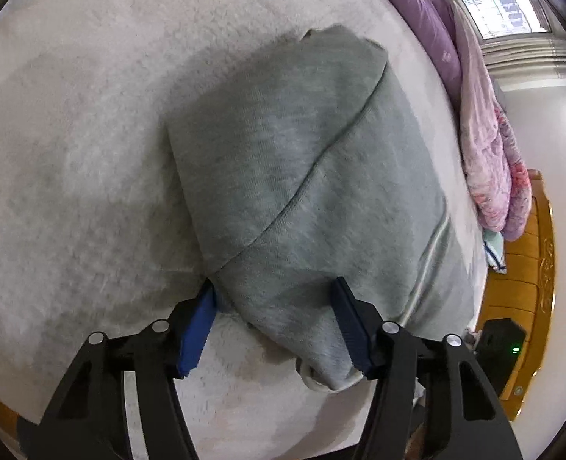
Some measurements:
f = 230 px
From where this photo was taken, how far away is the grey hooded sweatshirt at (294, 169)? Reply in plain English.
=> The distance from the camera to the grey hooded sweatshirt at (294, 169) is 0.096 metres.
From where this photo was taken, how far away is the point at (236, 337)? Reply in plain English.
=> The distance from the camera to the point at (236, 337) is 0.128 metres.
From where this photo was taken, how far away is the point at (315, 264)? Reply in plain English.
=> The distance from the camera to the point at (315, 264) is 0.110 metres.
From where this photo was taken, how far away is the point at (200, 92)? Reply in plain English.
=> The distance from the camera to the point at (200, 92) is 0.102 metres.
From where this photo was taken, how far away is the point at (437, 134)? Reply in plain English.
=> The distance from the camera to the point at (437, 134) is 0.345 metres.
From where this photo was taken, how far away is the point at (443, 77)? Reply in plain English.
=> The distance from the camera to the point at (443, 77) is 0.455 metres.
